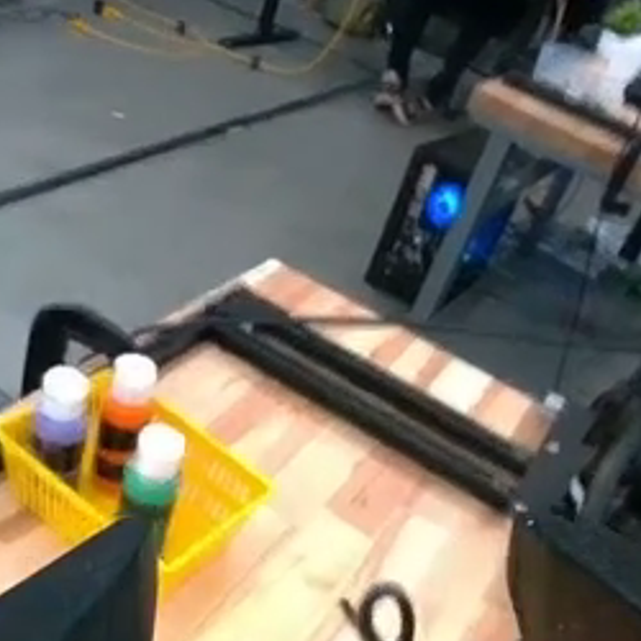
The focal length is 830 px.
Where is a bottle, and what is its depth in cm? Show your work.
Location: (65, 391)
Endpoints: (57, 472), (64, 367)
Apparent span = sqrt((64 - 57)**2 + (472 - 367)**2) = 105 px
True span ~ 6.8 cm
Depth = focal length * true span / apparent span = 830 * 6.8 / 105 = 53.8 cm
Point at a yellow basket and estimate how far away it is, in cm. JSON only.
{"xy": [224, 493], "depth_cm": 56.7}
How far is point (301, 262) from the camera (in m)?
2.795
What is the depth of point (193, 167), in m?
3.180
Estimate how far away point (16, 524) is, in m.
0.540
